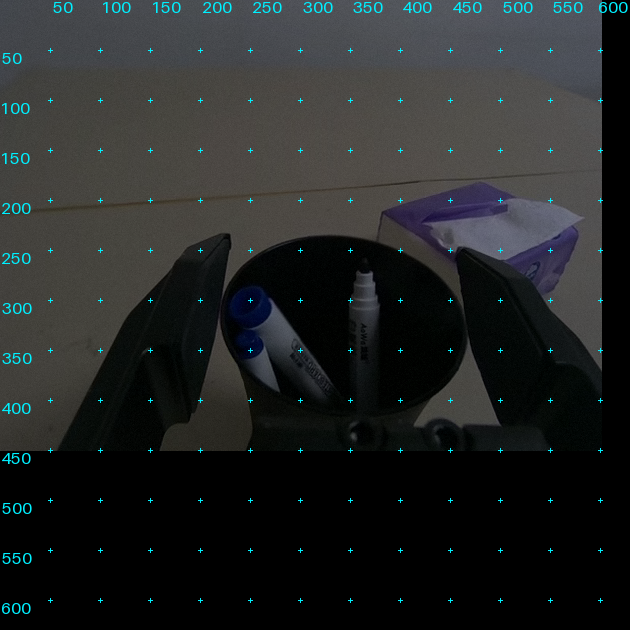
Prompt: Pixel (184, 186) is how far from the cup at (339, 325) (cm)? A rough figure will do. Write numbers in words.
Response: Thirty-one centimetres

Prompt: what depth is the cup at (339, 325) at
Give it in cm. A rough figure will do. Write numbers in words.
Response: Sixteen centimetres

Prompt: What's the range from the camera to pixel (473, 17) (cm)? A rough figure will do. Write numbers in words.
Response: One hundred one centimetres

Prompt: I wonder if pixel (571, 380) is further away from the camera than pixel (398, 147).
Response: No

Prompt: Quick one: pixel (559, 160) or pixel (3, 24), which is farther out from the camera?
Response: Pixel (3, 24)

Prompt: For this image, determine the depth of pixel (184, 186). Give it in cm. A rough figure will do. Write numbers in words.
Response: Forty-three centimetres

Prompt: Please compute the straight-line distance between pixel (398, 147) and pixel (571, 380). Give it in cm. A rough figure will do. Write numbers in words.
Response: Forty-nine centimetres

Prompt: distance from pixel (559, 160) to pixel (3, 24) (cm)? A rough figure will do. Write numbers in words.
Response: Ninety-seven centimetres

